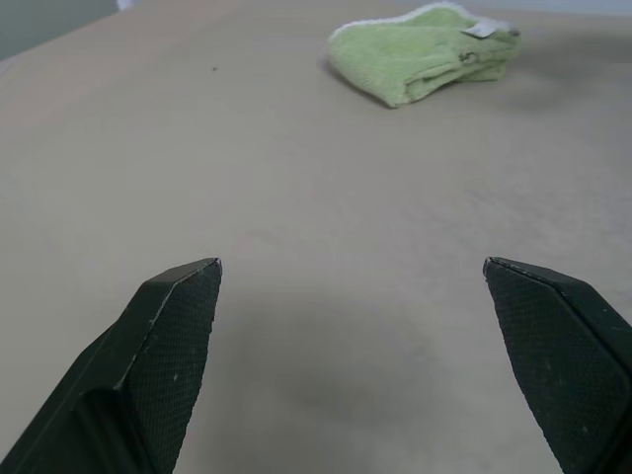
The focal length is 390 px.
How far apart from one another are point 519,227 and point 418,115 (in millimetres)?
146

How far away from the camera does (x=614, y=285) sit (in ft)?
0.62

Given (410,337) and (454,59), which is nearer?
(410,337)

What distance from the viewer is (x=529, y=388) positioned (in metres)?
0.08

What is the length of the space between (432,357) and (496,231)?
9.6 centimetres

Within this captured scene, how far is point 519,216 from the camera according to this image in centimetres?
22.7

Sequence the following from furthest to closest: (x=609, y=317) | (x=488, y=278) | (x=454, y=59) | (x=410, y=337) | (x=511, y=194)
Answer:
(x=454, y=59)
(x=511, y=194)
(x=410, y=337)
(x=488, y=278)
(x=609, y=317)

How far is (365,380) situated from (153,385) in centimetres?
11.0

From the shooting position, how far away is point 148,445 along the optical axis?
0.06 m

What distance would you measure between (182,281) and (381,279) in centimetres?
13.4

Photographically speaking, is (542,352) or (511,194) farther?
(511,194)

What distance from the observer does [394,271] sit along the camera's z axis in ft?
0.67

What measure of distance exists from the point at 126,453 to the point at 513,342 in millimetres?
81

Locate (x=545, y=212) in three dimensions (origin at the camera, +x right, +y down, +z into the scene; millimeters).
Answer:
(136, -15, 229)

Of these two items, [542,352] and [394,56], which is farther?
[394,56]

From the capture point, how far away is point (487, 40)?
0.35m

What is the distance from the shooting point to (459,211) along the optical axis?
0.23 m

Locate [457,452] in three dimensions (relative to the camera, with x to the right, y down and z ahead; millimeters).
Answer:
(49, 74, 133)

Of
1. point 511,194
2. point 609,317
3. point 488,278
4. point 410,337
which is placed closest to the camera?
point 609,317

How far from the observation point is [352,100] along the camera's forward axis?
355 mm

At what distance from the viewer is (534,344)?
80mm

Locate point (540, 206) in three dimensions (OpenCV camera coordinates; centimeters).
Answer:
(13.5, -1.9, 23.3)

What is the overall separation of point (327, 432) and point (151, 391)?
3.82 inches
